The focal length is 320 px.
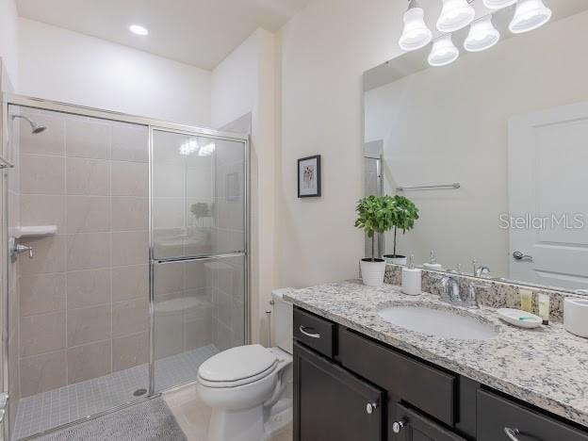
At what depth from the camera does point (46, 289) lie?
89.7 inches

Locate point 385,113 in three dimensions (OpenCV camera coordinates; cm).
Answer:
(49, -57, 169)

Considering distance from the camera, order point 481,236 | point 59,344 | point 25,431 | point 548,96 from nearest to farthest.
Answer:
1. point 548,96
2. point 481,236
3. point 25,431
4. point 59,344

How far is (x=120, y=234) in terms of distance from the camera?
254 cm

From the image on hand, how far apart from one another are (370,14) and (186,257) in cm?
196

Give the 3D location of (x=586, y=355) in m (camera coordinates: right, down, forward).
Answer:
(0.77, 0.36, 0.83)

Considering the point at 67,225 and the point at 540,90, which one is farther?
the point at 67,225

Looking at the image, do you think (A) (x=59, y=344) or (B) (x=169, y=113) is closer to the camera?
(A) (x=59, y=344)

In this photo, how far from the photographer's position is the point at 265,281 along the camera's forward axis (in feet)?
8.15

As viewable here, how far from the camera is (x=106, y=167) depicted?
247 centimetres

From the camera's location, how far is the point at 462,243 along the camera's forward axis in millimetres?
1416

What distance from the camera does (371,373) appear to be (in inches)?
41.3

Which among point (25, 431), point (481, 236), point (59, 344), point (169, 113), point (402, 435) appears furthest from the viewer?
point (169, 113)

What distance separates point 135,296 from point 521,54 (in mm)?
2879

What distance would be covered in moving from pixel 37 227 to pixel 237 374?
69.0 inches

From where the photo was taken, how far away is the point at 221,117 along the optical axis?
2.91m

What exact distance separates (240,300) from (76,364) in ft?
4.23

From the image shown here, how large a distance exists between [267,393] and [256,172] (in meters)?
1.53

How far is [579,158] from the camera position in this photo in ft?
3.54

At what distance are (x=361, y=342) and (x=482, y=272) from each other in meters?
0.65

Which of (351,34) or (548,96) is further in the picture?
(351,34)

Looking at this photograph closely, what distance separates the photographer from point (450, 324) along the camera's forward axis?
1.25 m

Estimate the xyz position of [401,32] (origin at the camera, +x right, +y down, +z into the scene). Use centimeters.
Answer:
(54, -94, 158)
